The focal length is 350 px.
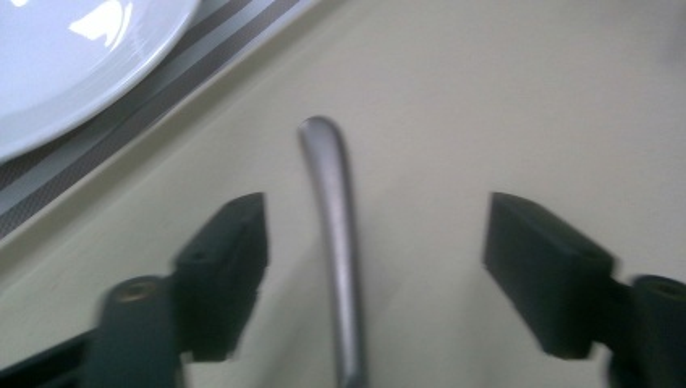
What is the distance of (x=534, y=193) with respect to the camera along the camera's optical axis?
6.06 inches

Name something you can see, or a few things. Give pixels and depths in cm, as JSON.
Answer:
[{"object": "utensil handle", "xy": [337, 243], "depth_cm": 14.2}]

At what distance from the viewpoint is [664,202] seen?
15.5 cm

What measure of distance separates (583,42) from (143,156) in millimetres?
231

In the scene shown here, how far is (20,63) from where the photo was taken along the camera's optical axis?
17.0 centimetres

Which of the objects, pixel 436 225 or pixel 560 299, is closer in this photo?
pixel 560 299

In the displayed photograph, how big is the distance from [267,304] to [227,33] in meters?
0.142

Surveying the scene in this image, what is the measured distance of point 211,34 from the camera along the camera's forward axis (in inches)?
7.27

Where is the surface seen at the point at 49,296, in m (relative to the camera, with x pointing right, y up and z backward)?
(-0.109, -0.038, -0.129)

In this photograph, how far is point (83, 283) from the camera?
0.131 meters

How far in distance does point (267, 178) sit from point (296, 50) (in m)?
0.072

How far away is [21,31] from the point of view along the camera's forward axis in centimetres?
17.8

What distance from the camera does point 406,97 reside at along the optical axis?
6.73 inches

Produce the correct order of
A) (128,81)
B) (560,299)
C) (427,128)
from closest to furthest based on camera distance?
(560,299)
(128,81)
(427,128)

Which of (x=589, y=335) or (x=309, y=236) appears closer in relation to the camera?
(x=589, y=335)

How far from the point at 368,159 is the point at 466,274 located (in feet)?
0.207

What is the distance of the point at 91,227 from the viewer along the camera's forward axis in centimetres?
14.0

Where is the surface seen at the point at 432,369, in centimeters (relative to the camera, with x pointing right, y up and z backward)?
(3.2, -6.3, -12.5)
